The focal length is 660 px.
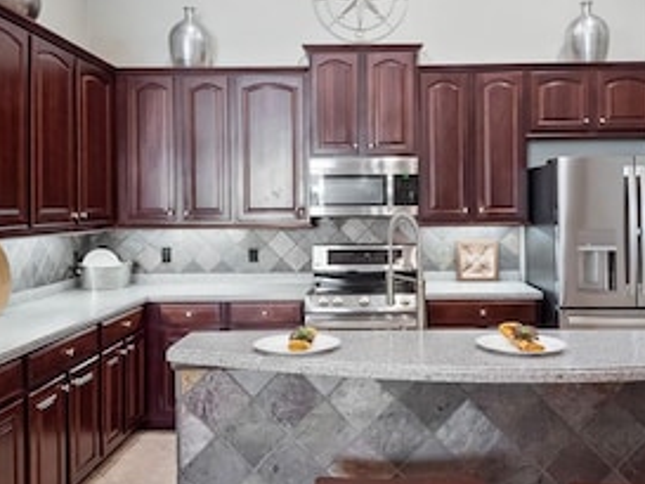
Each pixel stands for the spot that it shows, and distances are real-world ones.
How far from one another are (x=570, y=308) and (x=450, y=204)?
3.54 ft

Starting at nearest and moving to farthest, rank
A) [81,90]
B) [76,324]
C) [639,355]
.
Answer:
[639,355] < [76,324] < [81,90]

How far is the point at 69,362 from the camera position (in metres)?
3.38

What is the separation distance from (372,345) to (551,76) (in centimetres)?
307

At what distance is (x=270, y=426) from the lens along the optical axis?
2107 mm

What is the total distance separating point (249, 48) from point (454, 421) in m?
3.63

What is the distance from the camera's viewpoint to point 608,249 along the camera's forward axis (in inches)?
150

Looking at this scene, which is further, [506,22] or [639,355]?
[506,22]

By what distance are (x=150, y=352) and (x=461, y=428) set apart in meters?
2.83

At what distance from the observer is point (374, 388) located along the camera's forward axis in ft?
6.72

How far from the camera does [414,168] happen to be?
4288 millimetres

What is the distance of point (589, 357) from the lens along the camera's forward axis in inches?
74.0

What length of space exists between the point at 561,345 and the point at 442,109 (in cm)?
275

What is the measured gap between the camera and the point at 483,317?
421cm

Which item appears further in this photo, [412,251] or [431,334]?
[412,251]

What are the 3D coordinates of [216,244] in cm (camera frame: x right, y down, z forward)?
(-77, 0, 502)

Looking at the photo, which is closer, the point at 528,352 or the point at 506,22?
the point at 528,352

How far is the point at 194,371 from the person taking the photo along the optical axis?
2.12 meters

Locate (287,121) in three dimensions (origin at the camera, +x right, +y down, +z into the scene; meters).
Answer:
(-0.23, -0.84, 4.56)

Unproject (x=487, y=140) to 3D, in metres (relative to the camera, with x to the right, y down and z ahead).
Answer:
(1.15, -0.71, 4.45)

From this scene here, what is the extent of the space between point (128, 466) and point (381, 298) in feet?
5.81

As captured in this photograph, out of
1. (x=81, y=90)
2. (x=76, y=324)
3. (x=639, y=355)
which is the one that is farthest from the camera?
(x=81, y=90)

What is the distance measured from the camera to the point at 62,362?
3.31 m
